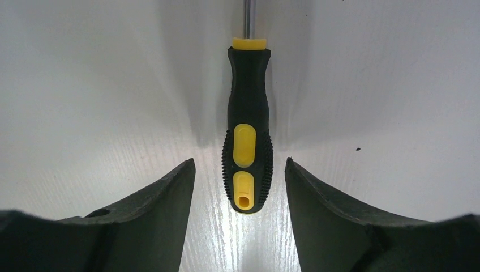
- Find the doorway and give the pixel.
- I don't see any doorway in this image.
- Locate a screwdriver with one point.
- column 248, row 141
